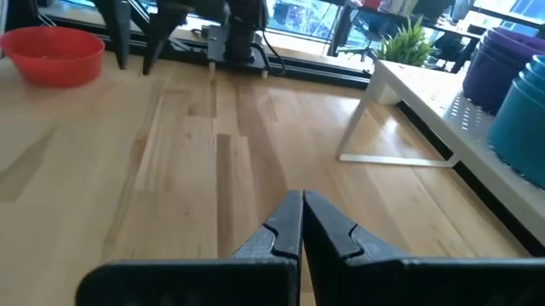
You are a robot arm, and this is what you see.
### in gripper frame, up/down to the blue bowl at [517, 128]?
It's 0.5 cm up.

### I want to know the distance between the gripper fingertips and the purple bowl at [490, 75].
Around 28.3 cm, I'd say.

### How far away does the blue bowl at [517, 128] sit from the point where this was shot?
Approximately 19.3 cm.

